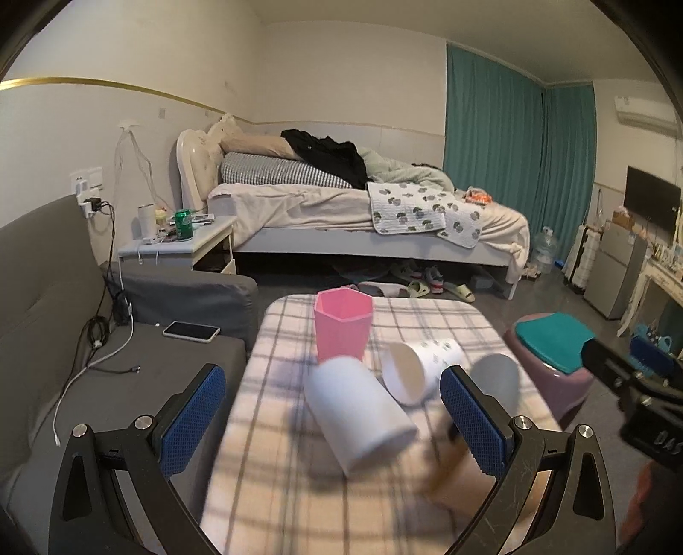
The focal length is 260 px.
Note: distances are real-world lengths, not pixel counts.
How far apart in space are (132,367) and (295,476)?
1.860ft

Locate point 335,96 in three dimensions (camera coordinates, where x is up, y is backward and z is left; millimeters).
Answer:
(2040, -2185, -43)

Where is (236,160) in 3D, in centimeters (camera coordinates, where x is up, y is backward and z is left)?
(80.6, -139.6, 58.2)

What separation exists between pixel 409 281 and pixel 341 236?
577 mm

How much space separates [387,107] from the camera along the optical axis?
7.334 feet

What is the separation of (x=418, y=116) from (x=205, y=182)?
2.318 meters

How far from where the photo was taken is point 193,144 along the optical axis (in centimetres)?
112.3

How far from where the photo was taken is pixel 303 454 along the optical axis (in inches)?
8.38

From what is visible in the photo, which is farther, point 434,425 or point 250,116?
point 250,116

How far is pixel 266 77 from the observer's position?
6.711ft

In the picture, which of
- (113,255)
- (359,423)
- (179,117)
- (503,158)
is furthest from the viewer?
(503,158)

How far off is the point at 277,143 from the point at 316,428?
165.7 cm

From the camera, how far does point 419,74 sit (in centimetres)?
201.7

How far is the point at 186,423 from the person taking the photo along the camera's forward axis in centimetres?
7.0

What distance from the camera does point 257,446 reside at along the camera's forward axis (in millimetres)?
214

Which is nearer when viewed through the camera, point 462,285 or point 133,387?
point 133,387

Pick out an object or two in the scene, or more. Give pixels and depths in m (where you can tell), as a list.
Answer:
- phone (190, 331): 0.651 m
- grey sofa (52, 325)
- plaid-covered table (272, 470): 0.194 m
- pink cup (341, 328): 0.262 m
- white leaf-printed cup (422, 367): 0.241 m
- bed (363, 213): 1.316 m

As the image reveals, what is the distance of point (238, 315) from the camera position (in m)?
0.667
